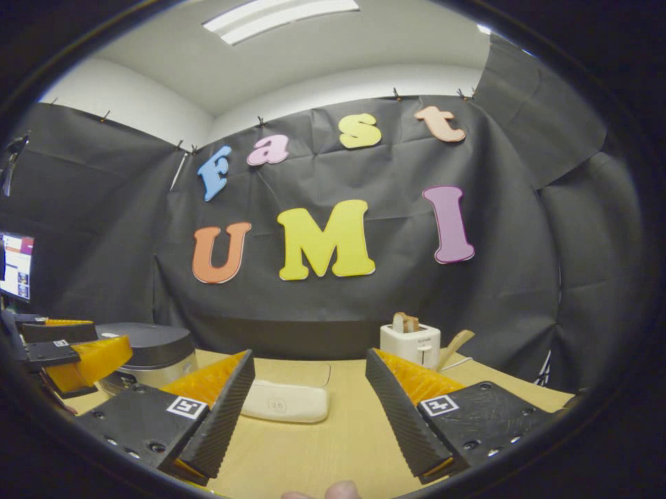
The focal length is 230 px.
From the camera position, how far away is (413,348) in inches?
19.06

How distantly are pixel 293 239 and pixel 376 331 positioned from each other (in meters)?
0.509

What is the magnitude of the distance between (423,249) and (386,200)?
255mm

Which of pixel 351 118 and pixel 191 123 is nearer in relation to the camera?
pixel 351 118

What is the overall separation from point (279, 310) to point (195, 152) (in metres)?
1.353

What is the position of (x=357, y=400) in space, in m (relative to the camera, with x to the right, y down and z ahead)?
(0.069, 0.380, 0.404)

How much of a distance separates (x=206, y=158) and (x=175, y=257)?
0.759 m

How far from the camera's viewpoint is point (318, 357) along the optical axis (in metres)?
0.761

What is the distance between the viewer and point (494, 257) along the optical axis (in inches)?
26.93

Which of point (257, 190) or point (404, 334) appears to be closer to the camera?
point (404, 334)

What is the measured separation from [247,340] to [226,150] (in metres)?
1.231

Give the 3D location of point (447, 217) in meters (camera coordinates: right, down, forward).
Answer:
(0.423, -0.142, 0.759)

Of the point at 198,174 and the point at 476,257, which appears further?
the point at 198,174

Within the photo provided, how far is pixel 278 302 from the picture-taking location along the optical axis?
0.847m

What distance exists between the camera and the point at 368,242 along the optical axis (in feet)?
2.700

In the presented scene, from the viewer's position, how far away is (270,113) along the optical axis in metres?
1.690

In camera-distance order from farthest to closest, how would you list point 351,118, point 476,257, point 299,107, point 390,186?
1. point 299,107
2. point 351,118
3. point 390,186
4. point 476,257

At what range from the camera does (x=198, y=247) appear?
1.028 metres

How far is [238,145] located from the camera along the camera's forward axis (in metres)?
1.181

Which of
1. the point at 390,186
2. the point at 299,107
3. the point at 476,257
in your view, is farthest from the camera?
the point at 299,107

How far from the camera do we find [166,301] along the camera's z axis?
0.974m

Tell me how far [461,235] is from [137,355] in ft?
3.095

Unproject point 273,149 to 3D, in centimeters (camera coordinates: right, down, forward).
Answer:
(-29.5, -61.7, 108.7)
